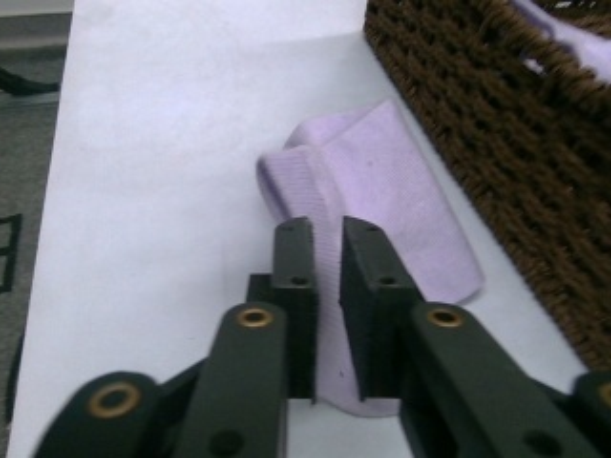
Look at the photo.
How much more depth does point <167, 155> have than point <497, 77> (cm)? Round it. Digits only.
3
How much more depth does point <84, 340> have than point <411, 371> (cm)? Round it. Digits only.
7
Looking at this photo, is point <62, 142> farther from the camera than point <62, 233>? True or false?
true
Looking at this photo, what's the depth of point <176, 107> (cm)? Round it. Digits only.
22
What's the spatial distance between point <84, 340> and point <62, 142> (cm)? Round it. Digits only.
11
